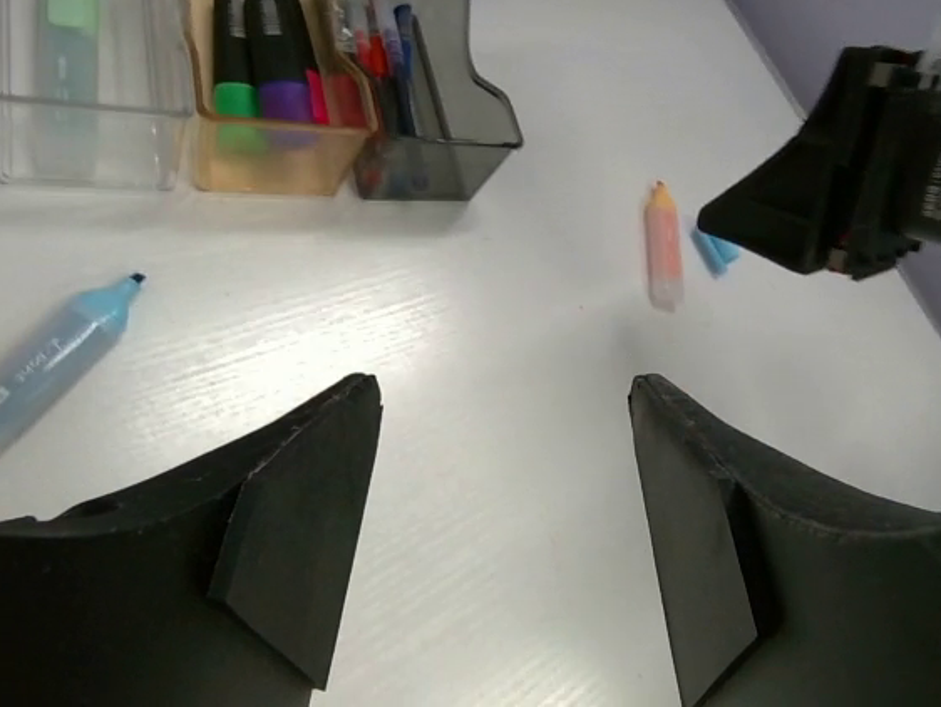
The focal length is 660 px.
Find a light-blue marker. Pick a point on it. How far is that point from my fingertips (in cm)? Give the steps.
Where the fingertips would meet: pixel (503, 386), depth ≈ 14.9 cm
Light-blue marker: pixel (39, 372), depth ≈ 25.5 cm
Forward = object depth - fingertip depth = 25.5 - 14.9 = 10.6 cm
Right of the fingertips ≈ -18.7 cm
Down from the fingertips ≈ 0.7 cm
Total distance = √(forward² + right² + down²) = √(10.6² + (-18.7)² + 0.7²) = 21.5 cm
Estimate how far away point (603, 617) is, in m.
0.342
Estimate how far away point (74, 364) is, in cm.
26.4
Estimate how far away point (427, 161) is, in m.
0.352
